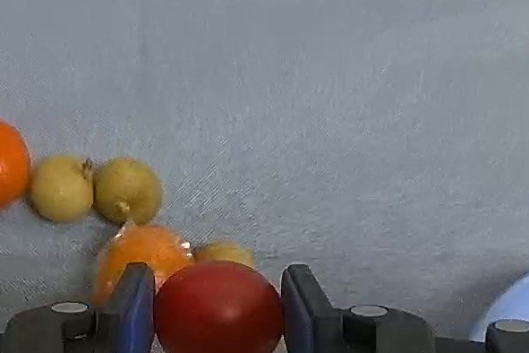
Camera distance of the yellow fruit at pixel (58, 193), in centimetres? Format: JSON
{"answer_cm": 26.1}
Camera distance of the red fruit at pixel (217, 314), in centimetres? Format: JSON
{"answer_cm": 13.9}
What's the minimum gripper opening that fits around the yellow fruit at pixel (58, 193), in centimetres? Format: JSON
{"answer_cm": 2.6}
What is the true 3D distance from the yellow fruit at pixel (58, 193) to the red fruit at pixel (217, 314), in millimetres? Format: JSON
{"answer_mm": 138}
